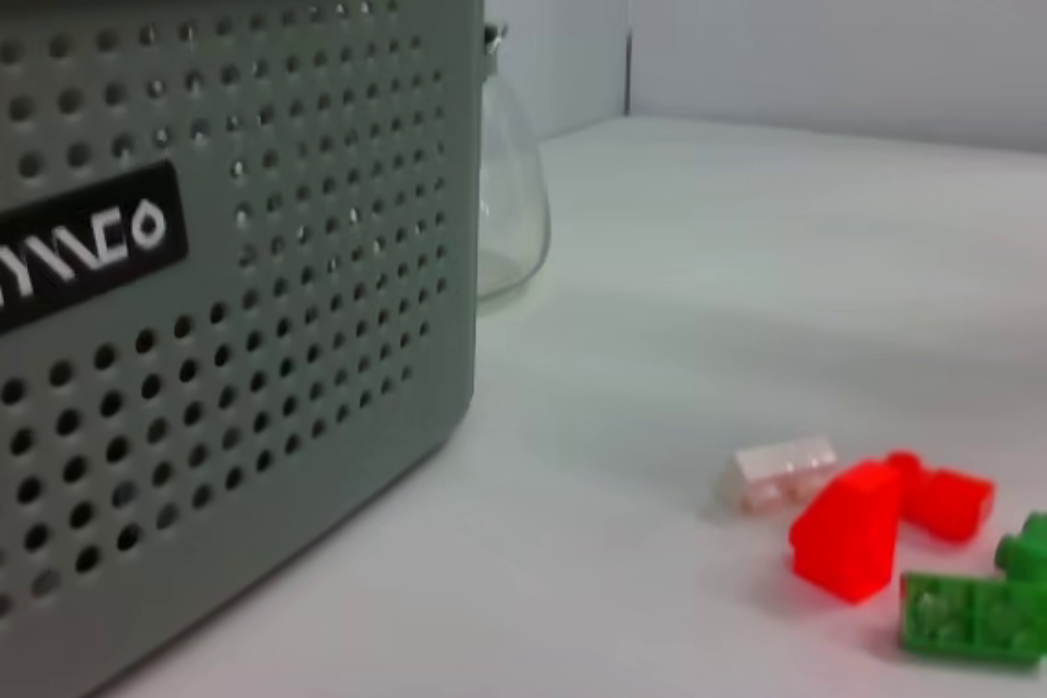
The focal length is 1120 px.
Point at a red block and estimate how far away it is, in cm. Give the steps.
Location: (845, 537)
Endpoints: (836, 596), (852, 468)
Apparent size = sqrt((852 - 836)**2 + (596 - 468)**2) = 129 px
Actual size ~ 3.3 cm
Distance = focal length * actual size / apparent size = 1120 * 3.3 / 129 = 28.7 cm
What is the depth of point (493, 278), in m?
0.496
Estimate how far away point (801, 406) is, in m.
0.391
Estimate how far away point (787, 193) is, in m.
0.668
